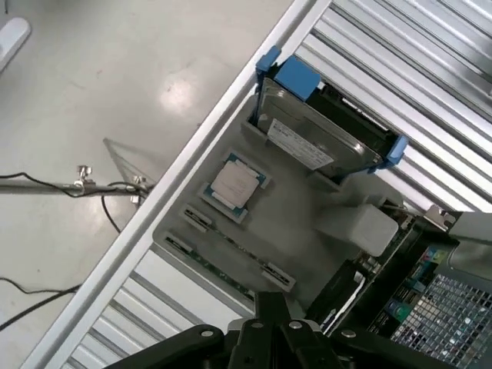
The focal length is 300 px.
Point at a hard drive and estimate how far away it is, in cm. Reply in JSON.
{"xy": [321, 130], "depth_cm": 21.1}
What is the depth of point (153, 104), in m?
1.225
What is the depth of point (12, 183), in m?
0.371
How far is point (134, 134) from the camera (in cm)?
121.7
